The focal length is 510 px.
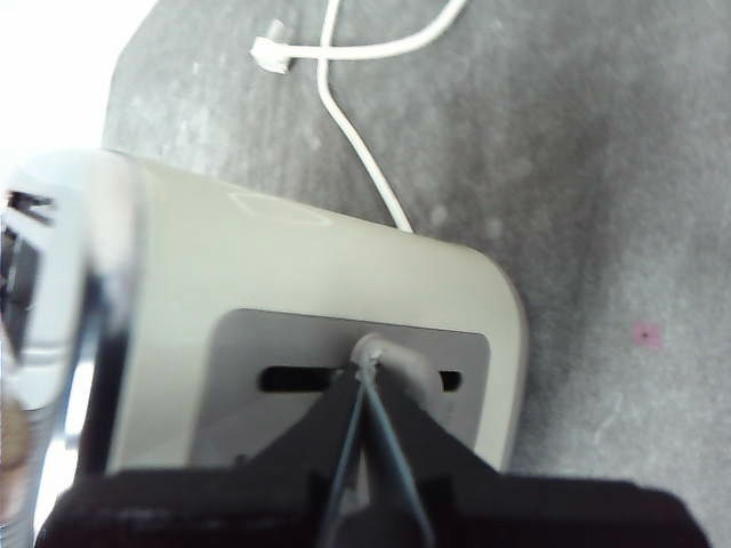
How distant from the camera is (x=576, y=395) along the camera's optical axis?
0.213 meters

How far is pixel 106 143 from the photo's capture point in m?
0.952

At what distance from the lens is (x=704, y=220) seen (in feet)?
0.610

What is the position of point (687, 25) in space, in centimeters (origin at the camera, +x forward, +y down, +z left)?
(19.9, -9.6, -12.1)

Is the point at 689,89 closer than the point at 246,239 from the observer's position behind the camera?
No

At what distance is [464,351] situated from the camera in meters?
0.183

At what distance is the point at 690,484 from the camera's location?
178 mm

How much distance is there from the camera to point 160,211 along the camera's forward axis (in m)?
0.124

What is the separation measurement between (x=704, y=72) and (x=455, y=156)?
0.392 feet

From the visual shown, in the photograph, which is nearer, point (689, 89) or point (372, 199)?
point (689, 89)

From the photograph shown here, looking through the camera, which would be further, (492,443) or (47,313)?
(492,443)

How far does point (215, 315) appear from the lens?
12.3 cm

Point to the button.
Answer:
(388,356)

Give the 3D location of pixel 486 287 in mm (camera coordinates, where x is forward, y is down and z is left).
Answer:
(202, 6, -44)

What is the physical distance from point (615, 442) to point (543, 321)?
56mm

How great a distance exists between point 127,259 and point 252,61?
0.447m

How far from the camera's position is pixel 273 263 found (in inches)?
5.43

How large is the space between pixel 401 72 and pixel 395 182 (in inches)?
2.80
